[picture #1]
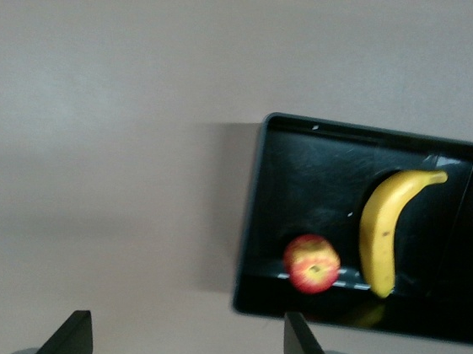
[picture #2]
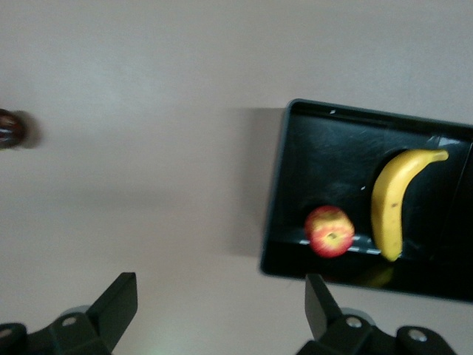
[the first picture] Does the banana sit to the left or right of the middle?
right
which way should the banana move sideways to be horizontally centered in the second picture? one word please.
left
